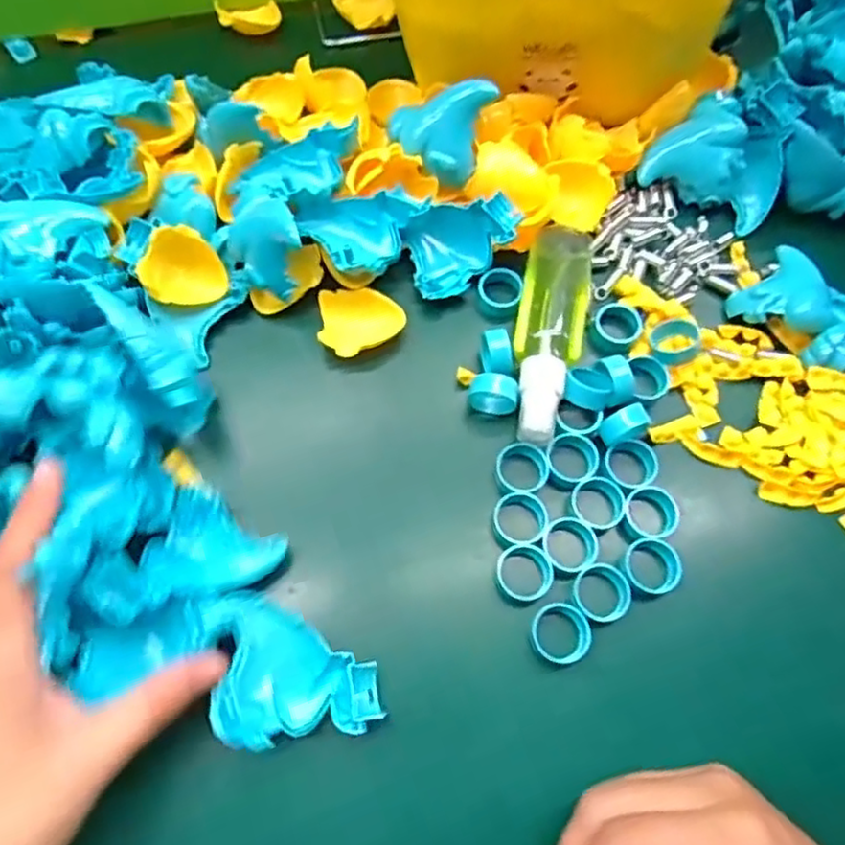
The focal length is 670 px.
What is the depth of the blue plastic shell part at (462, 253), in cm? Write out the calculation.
Endpoints: (403, 235), (516, 235)
Physical size ≈ 6.2 cm
Apparent size = 516 - 403 = 113 px
Distance = focal length * physical size / apparent size = 670 * 6.2 / 113 = 36.8 cm
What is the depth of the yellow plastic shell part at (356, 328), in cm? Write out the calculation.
Endpoints: (321, 321), (406, 321)
Physical size ≈ 4.5 cm
Apparent size = 406 - 321 = 85 px
Distance = focal length * physical size / apparent size = 670 * 4.5 / 85 = 35.5 cm
